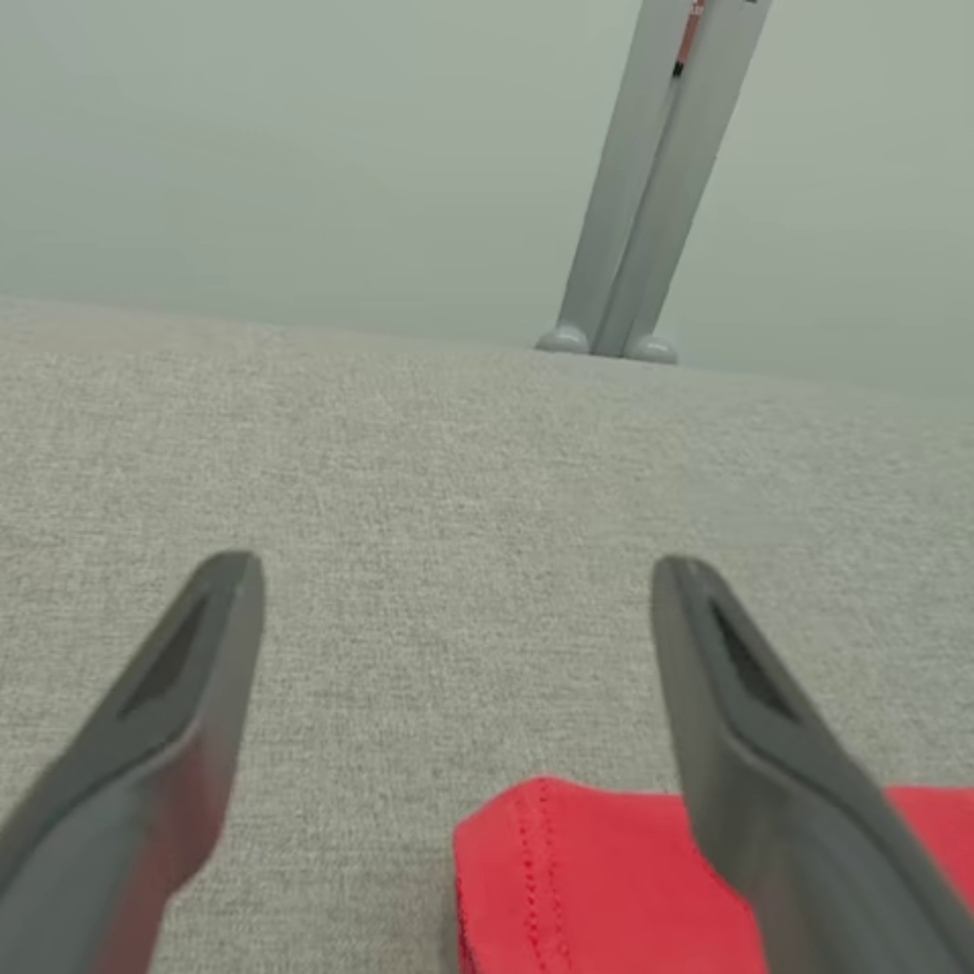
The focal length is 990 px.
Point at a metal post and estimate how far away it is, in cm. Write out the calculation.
Location: (680, 96)
Endpoints: (623, 72), (734, 105)
Span in the image = sqrt((734 - 623)^2 + (105 - 72)^2) = 116 px
Physical span: about 7.6 cm
Distance from the camera = focal length * physical span / span in the image = 990 * 7.6 / 116 = 64.9 cm
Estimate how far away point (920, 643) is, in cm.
27.8
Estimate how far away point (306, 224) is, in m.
0.65
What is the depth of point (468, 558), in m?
0.28
